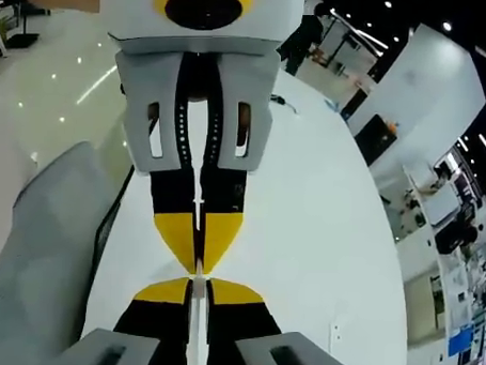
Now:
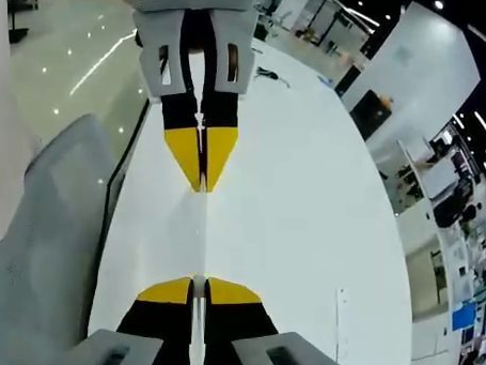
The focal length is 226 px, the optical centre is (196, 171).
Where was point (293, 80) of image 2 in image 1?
[300, 106]
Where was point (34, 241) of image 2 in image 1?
[25, 269]
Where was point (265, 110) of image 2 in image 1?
[271, 137]
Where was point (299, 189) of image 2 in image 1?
[301, 222]
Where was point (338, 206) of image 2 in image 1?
[339, 238]
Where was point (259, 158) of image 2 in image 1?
[261, 189]
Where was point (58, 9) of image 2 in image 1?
[70, 15]
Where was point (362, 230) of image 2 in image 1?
[362, 263]
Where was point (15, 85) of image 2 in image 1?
[22, 89]
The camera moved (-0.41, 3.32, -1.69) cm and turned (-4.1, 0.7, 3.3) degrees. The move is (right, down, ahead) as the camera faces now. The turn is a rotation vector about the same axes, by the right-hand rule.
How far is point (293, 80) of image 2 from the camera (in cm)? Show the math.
Match in image 1: (300, 106)
Lens distortion: too large to triangulate
Estimated depth ≈ 115.2 cm
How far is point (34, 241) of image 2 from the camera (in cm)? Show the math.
Match in image 1: (25, 269)
Lens distortion: too large to triangulate
Estimated depth ≈ 24.4 cm
